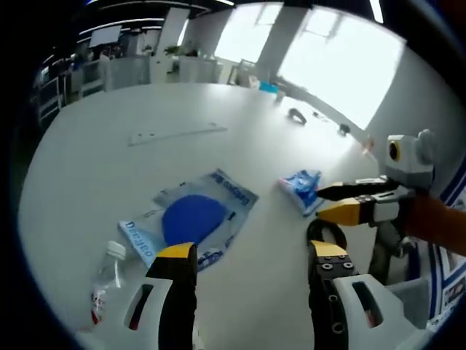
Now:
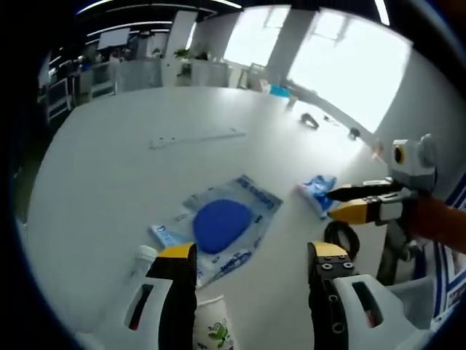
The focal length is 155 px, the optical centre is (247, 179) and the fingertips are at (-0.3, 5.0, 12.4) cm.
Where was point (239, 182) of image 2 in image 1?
[213, 177]
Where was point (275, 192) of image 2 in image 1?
[252, 187]
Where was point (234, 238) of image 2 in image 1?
[205, 236]
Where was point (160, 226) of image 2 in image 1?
[128, 222]
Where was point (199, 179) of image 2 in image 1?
[175, 175]
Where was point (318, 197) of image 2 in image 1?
[300, 193]
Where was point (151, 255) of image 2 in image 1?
[118, 251]
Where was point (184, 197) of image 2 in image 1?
[155, 193]
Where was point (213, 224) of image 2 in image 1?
[183, 220]
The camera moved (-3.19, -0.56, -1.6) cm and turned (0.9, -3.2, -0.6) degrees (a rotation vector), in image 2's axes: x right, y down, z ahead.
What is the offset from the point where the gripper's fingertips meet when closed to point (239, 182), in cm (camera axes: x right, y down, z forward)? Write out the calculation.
In image 1: (213, 177)
Lens distortion: small
With the camera's turn undone = (213, 177) rotated by (-0.9, 3.2, 0.6) degrees = (222, 179)
Parallax in x = 222 − 239 = -17 px
Pixels from centre = 222 − 247 = -25 px
Depth = (focal length × move right − pixels from centre × move ahead) / parallax = (155 × (-3.19) − (-25) × (-1.6)) / (-17) = (-494.45 − 40) / (-17) = -534.45 / (-17) = 31.4 cm
Right of the camera = (x − centre x) × depth / focal length = (239 − 247) × 31.4 / 155 = -1.6 cm
Down from the camera = (y − centre y) × depth / focal length = (182 − 179) × 31.4 / 155 = 0.6 cm
From the fingertips = (right, down, depth) − fingertips = (-1.6, 0.6, 31.4) − (-0.3, 5.0, 12.4) = (-1.3, -4.4, 19.0) cm
Would closing now pinch that exact spot? no
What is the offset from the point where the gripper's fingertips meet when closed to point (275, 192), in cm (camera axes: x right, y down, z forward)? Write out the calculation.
In image 1: (252, 187)
Lens distortion: small
With the camera's turn undone = (252, 187) rotated by (-0.9, 3.2, 0.6) degrees = (261, 190)
Parallax in x = 261 − 275 = -14 px
Pixels from centre = 261 − 247 = 14 px
Depth = (focal length × move right − pixels from centre × move ahead) / parallax = (155 × (-3.19) − 14 × (-1.6)) / (-14) = (-494.45 − (-22.4)) / (-14) = -472.05 / (-14) = 33.7 cm
Right of the camera = (x − centre x) × depth / focal length = (275 − 247) × 33.7 / 155 = 6.1 cm
Down from the camera = (y − centre y) × depth / focal length = (192 − 179) × 33.7 / 155 = 2.8 cm
From the fingertips = (right, down, depth) − fingertips = (6.1, 2.8, 33.7) − (-0.3, 5.0, 12.4) = (6.4, -2.2, 21.3) cm
Would closing now pinch that exact spot? no
